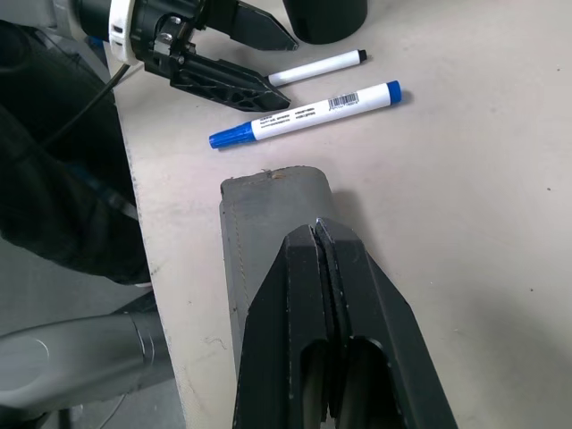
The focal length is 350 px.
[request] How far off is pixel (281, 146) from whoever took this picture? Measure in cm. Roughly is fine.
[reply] 23
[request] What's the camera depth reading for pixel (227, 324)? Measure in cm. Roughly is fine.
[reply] 19
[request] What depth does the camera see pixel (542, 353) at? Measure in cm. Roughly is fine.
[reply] 14
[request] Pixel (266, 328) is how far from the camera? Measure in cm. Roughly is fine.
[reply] 6
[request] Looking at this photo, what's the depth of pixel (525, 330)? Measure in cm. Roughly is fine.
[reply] 14
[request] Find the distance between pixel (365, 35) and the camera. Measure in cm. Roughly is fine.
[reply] 26
